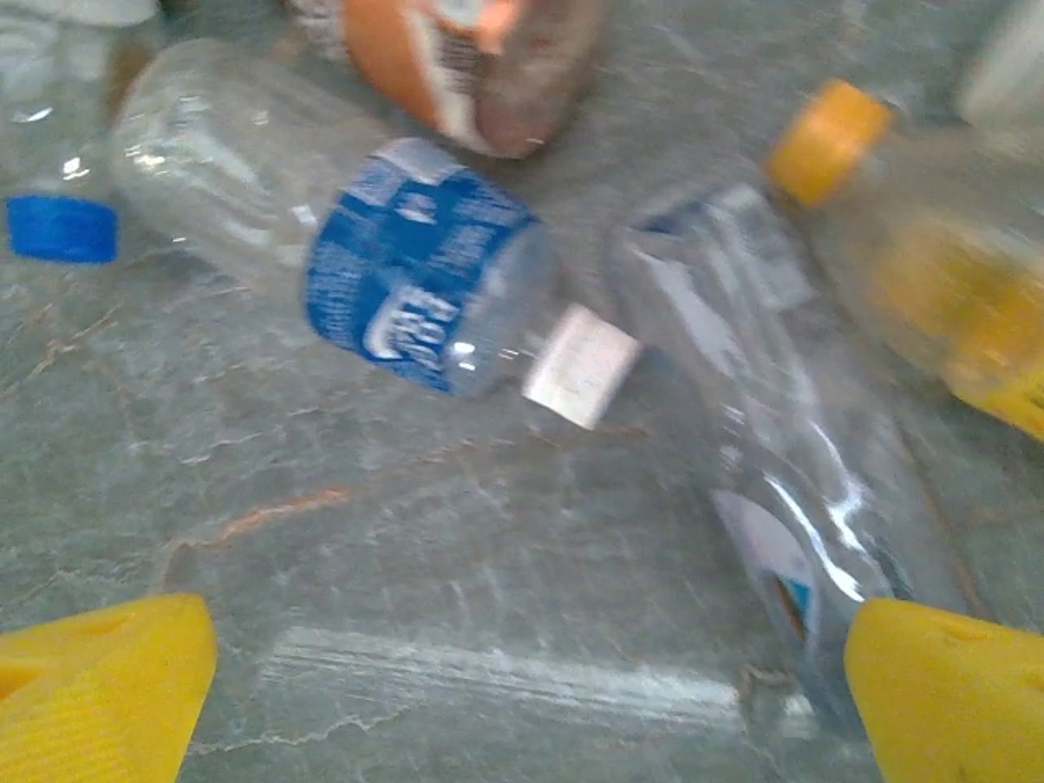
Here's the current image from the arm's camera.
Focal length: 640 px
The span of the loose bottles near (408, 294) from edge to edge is 6.3cm.
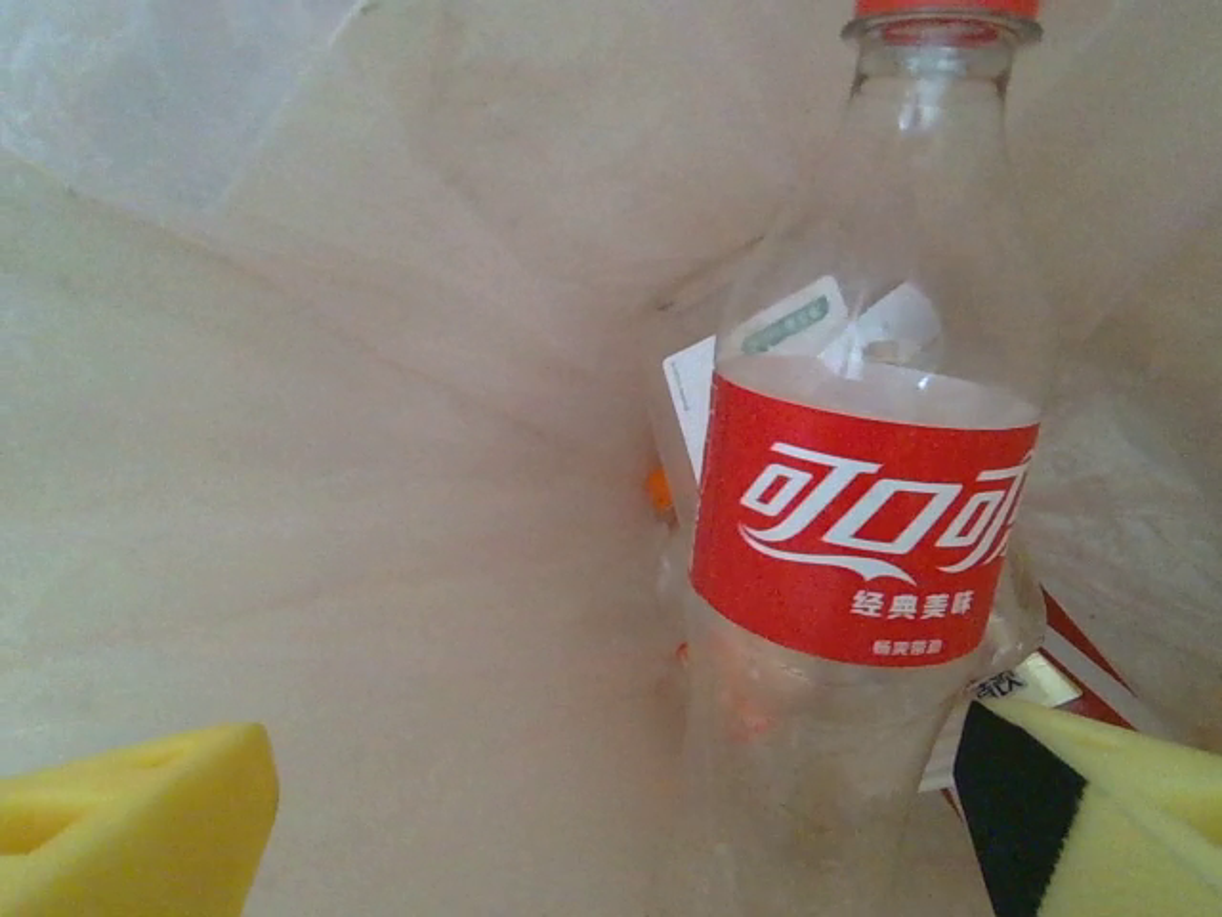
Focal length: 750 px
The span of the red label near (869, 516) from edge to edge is 5.4cm.
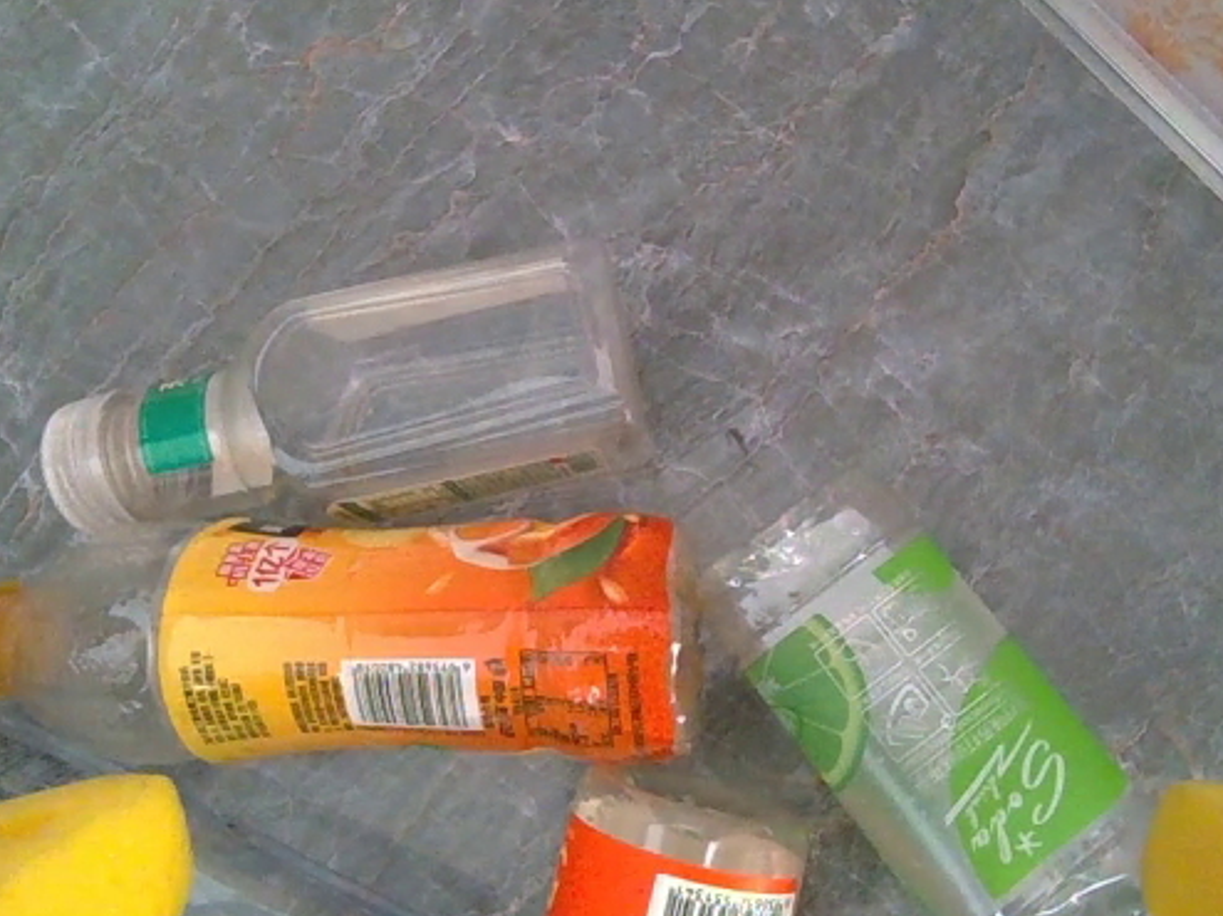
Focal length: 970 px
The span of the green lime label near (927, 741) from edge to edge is 7.3cm.
